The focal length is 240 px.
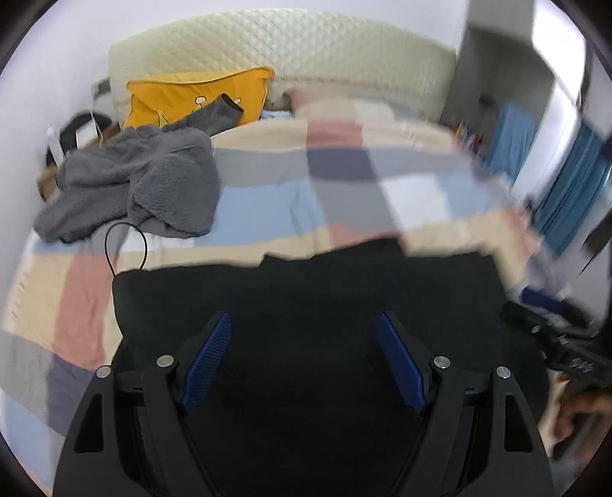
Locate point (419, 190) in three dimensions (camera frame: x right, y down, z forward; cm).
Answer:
(28.1, -14.8, 51.0)

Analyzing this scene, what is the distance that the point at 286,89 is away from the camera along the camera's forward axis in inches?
32.28

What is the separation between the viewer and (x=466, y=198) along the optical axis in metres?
0.516

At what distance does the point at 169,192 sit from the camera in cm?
35.9

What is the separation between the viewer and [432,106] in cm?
92.6

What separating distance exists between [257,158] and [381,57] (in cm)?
79.9

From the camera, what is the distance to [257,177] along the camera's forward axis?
1.629ft

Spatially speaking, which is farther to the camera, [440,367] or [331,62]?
[331,62]

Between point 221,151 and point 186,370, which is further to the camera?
point 221,151

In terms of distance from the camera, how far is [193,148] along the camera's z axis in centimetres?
42.5

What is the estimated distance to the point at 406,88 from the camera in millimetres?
849

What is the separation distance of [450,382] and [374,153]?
0.632 meters

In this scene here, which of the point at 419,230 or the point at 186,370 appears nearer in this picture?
the point at 186,370

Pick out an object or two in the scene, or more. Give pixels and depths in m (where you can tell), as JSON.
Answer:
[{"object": "grey fleece garment", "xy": [142, 183], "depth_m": 0.351}, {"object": "quilted headboard", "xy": [282, 49], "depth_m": 0.687}, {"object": "checked bedspread", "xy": [344, 183], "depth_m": 0.505}, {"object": "yellow pillow", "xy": [198, 96], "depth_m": 0.667}, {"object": "thin black cable", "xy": [145, 244]}, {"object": "large black coat", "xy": [306, 290]}]

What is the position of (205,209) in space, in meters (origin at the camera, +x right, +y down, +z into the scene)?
(-0.176, -0.078, 0.399)

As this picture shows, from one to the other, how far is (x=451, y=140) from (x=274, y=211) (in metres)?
0.797

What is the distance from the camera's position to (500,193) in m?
0.558

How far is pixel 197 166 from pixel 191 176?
30 mm
